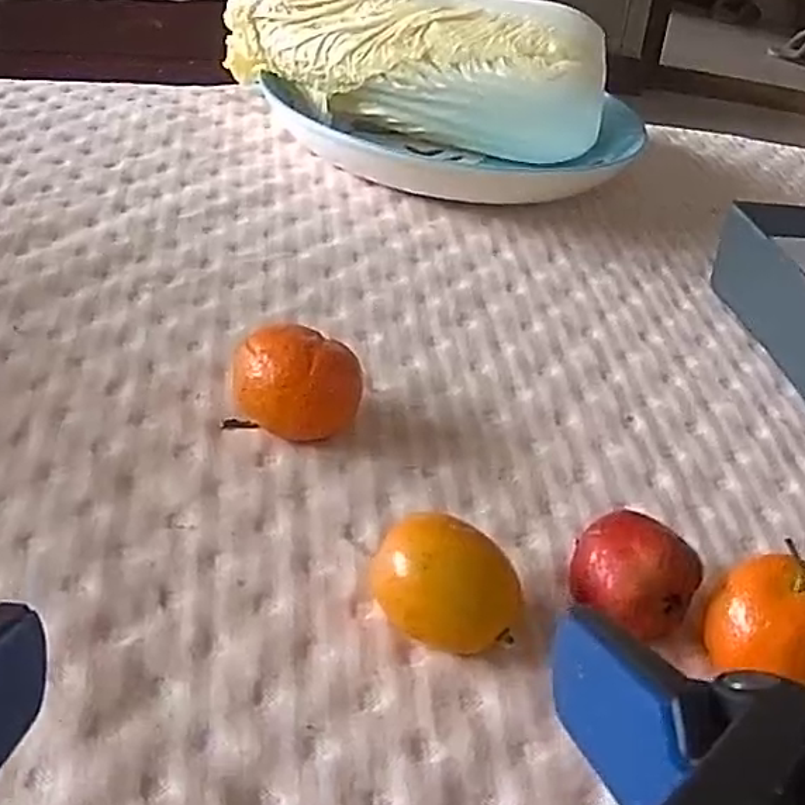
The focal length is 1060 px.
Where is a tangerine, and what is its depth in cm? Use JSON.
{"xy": [292, 376], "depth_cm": 31.7}
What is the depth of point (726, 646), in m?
0.250
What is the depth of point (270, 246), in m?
0.439
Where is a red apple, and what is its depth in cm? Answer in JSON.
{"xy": [636, 573], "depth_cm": 25.9}
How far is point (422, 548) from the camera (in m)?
0.257
